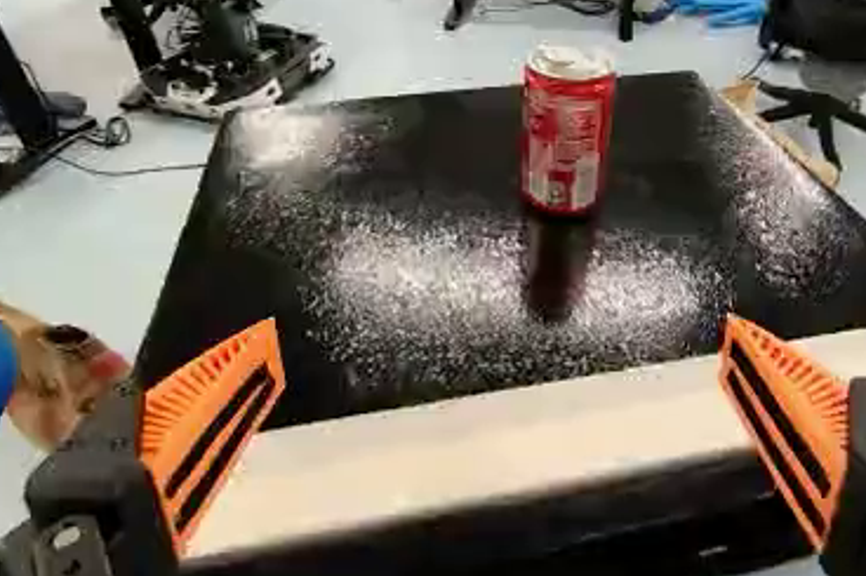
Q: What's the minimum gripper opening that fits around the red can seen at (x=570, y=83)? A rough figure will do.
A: 5 centimetres.
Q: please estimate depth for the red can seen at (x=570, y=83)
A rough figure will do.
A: 34 centimetres.
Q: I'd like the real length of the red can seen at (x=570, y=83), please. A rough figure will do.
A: 11 centimetres.
